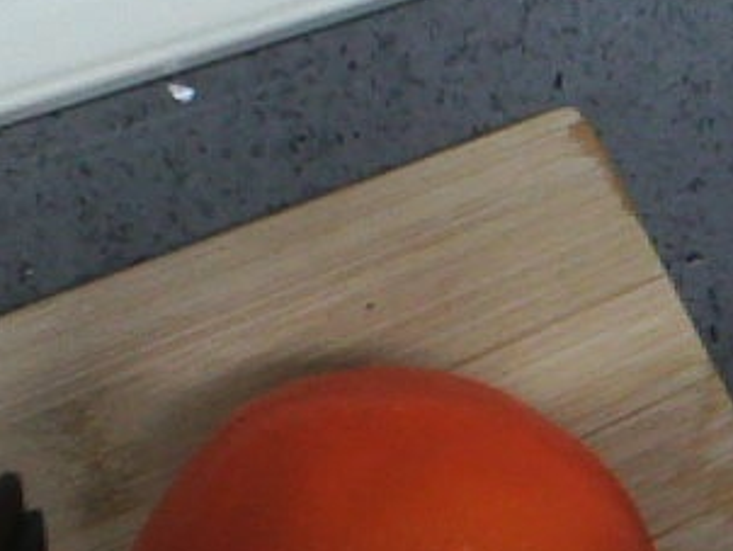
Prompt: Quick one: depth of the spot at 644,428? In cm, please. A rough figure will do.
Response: Depth: 19 cm.

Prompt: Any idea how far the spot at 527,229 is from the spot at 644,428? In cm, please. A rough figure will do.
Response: Around 4 cm, point to point.

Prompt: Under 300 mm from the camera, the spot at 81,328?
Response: Yep

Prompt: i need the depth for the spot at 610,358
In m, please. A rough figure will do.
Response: It's 0.19 m away.

